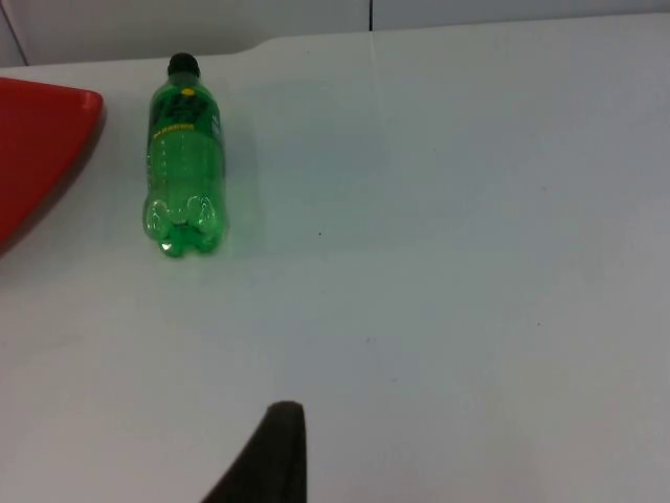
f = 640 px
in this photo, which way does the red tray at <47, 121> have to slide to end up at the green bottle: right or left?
Right.
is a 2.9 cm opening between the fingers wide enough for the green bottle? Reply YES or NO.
NO.
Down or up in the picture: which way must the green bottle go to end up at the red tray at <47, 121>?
Up.
